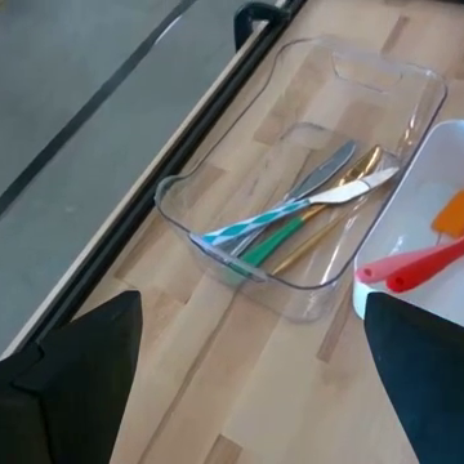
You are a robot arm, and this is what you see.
In the left-right direction, how far is the slim green utensil handle located at (262, 250) from the fingers? A rough figure will do. Answer: right: 34 millimeters
Relative to the hand, does the red handle located at (416, 272) fall on the left or right? Answer: right
What's the forward offset of the red handle located at (416, 272) from the fingertips along the tool axis? A rough figure will do. Answer: about 190 millimeters
Tell me how much farther the gripper must advance to line up with the slim green utensil handle located at (262, 250). A rough figure will do. Answer: about 291 millimeters
